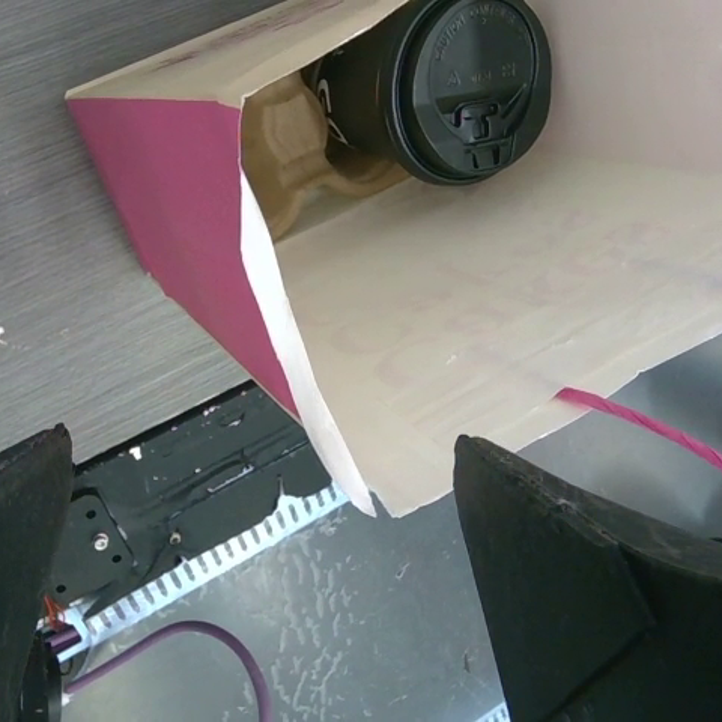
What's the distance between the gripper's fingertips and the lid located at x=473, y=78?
9 in
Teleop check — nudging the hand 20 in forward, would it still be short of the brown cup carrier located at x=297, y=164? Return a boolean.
false
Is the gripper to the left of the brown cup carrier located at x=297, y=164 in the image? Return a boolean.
true
